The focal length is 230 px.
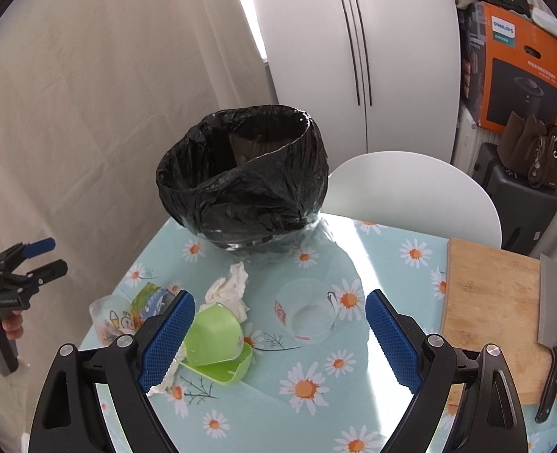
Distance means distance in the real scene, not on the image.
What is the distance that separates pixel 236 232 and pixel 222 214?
0.038m

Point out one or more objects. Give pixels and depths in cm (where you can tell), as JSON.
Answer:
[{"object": "green lid", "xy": [224, 370], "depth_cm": 23.5}, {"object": "cleaver", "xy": [550, 311]}]

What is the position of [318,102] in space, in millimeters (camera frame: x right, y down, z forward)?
(215, -673, 1129)

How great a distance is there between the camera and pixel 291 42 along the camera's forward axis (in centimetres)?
90.9

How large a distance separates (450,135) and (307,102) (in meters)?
0.798

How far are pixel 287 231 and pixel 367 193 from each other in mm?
240

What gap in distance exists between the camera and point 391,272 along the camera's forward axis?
0.313 meters

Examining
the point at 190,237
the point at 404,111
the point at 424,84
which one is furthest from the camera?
the point at 404,111

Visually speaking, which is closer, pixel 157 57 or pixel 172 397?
pixel 172 397

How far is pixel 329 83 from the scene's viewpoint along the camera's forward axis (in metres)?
1.018

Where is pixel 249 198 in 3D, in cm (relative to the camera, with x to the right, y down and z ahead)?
(-3.1, -3.0, 24.4)

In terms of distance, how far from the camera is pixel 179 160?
36.1 cm

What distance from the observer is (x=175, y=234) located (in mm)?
487

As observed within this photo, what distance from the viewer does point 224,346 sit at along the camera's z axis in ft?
0.858

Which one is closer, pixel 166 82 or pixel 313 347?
pixel 313 347

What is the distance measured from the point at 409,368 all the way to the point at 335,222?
0.352 metres

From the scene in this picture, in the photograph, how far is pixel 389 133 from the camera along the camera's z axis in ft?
3.513

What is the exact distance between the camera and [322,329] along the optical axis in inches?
11.15
